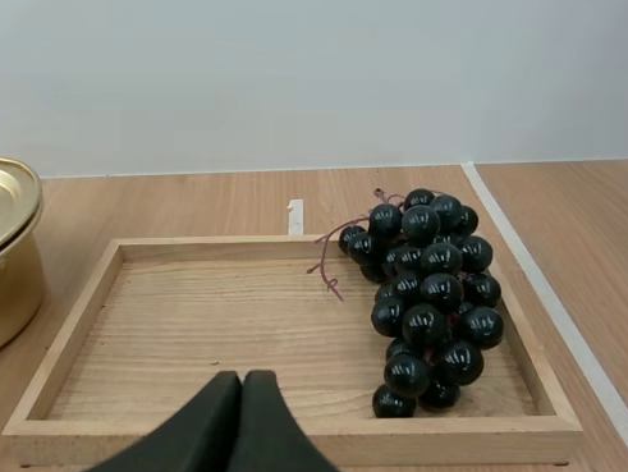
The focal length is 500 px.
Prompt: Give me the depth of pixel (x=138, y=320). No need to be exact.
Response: Roughly 12 inches from the viewpoint.

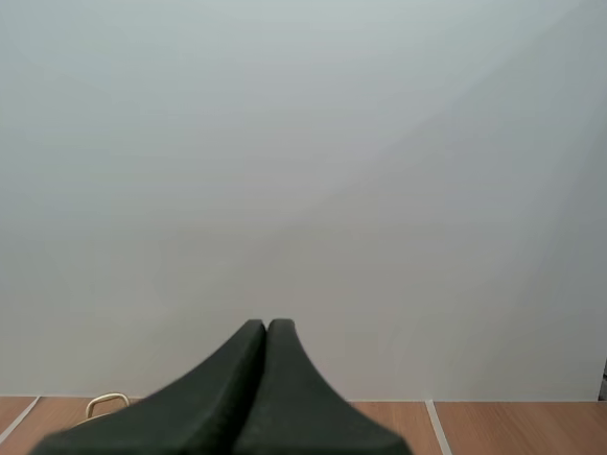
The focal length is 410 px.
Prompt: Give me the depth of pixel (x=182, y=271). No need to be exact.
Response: Roughly 23 inches from the viewpoint.

